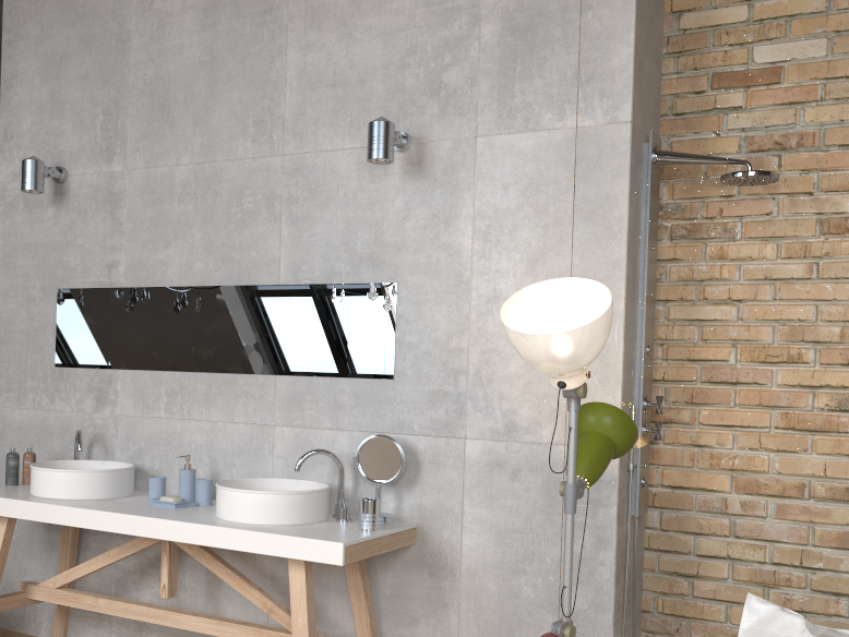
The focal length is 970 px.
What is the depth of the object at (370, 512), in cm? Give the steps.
Opposite edges: (369, 497), (369, 531)
Physical size ≈ 12.6 cm
Apparent size = 531 - 497 = 34 px
Depth = focal length · physical size / apparent size = 970 · 12.6 / 34 = 359.5 cm
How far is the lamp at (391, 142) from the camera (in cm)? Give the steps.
Opposite edges: (384, 117), (384, 164)
Physical size ≈ 17.6 cm
Apparent size = 164 - 117 = 47 px
Depth = focal length · physical size / apparent size = 970 · 17.6 / 47 = 363.2 cm
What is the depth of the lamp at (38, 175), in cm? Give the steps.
Opposite edges: (21, 175), (67, 175)
Physical size ≈ 21.8 cm
Apparent size = 67 - 21 = 46 px
Depth = focal length · physical size / apparent size = 970 · 21.8 / 46 = 459.7 cm
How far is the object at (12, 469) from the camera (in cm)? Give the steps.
Opposite edges: (12, 448), (12, 486)
Physical size ≈ 17.1 cm
Apparent size = 486 - 448 = 38 px
Depth = focal length · physical size / apparent size = 970 · 17.1 / 38 = 436.5 cm
